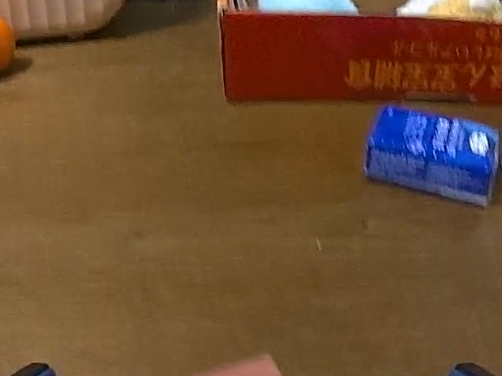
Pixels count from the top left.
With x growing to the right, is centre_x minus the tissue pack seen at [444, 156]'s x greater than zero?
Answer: no
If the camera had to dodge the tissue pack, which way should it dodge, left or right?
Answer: left
